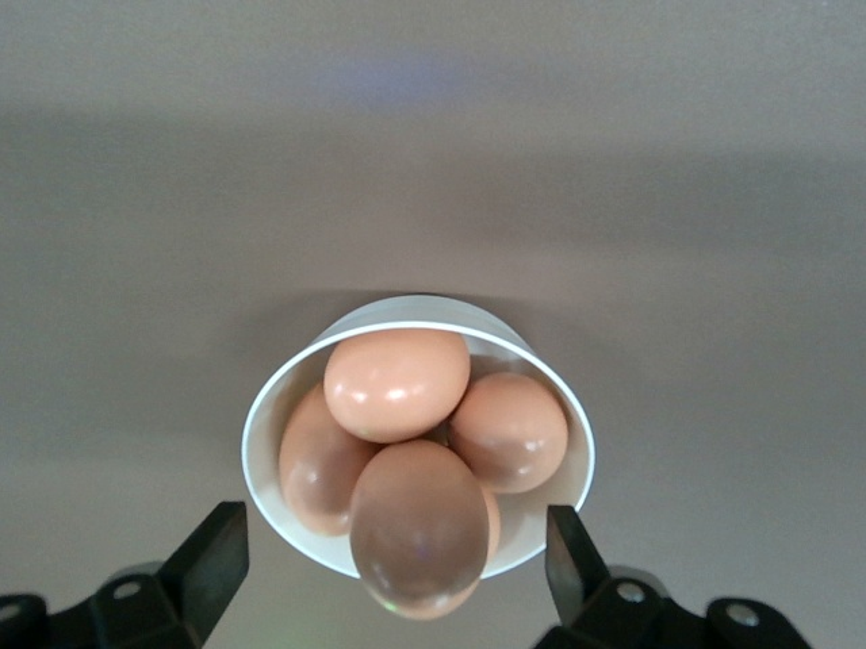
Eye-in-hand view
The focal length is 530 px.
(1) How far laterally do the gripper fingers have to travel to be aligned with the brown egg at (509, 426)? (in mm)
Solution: Should be 35 millimeters to the right.
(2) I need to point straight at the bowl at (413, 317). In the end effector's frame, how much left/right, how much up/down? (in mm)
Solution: Move 4 millimeters to the right and 62 millimeters up.
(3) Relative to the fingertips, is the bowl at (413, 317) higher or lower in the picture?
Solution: In the picture, the bowl at (413, 317) appears higher than the fingertips.
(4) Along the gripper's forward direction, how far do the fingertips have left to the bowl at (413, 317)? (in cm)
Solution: Something like 1.2 centimeters.
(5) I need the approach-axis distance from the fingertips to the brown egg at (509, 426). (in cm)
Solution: 1.3 centimeters or so.
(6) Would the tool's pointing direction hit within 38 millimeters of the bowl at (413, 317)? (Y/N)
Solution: N.
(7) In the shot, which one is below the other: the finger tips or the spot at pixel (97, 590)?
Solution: In the shot, the spot at pixel (97, 590) is below the finger tips.
